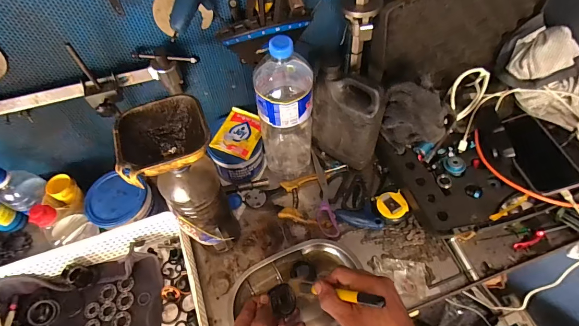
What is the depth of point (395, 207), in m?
0.599
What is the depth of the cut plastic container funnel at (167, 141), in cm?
36.6
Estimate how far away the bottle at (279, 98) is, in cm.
56.4
